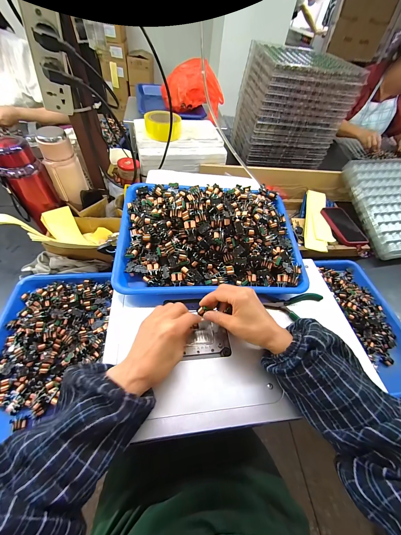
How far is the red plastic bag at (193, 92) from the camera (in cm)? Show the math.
Edge pixels: (161, 88), (221, 88)
Actual size ≈ 22.5 cm
Size in the image = 221 - 161 = 60 px
Focal length ≈ 210 px
Depth = focal length · actual size / size in the image = 210 · 22.5 / 60 = 78.8 cm
